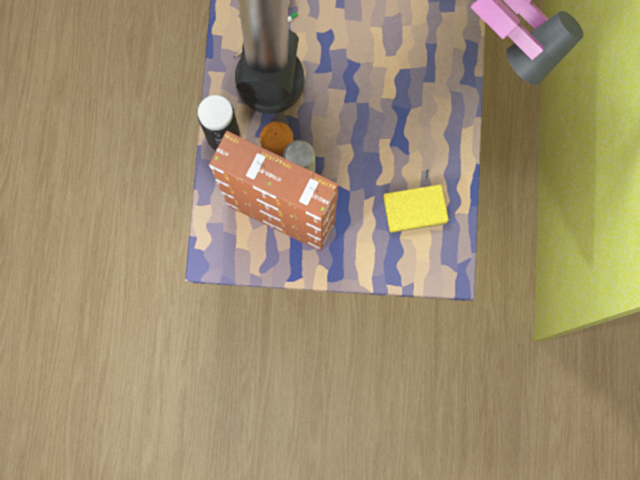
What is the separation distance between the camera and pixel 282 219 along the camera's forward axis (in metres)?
1.609

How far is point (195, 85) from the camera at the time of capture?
248.2cm

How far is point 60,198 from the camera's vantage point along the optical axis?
243.0cm

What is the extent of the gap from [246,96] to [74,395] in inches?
38.66

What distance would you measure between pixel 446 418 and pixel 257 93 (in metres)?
1.020

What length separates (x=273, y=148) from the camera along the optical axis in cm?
172.5

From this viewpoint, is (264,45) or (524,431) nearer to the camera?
(264,45)

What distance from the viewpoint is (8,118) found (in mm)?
2466

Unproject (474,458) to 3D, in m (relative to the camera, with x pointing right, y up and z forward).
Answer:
(0.368, -0.521, 2.322)

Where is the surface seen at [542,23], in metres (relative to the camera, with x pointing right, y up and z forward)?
(0.335, 0.326, 1.466)

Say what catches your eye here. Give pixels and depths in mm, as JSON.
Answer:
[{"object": "cup", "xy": [554, 46], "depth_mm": 1411}, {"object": "box", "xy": [275, 190], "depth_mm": 1444}]

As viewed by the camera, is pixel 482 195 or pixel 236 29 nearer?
pixel 236 29

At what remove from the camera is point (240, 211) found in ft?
5.702

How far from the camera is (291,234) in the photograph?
1713mm

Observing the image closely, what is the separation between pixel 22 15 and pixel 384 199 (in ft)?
4.207

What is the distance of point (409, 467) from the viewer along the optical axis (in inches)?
91.26

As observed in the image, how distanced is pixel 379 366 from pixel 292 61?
937 millimetres
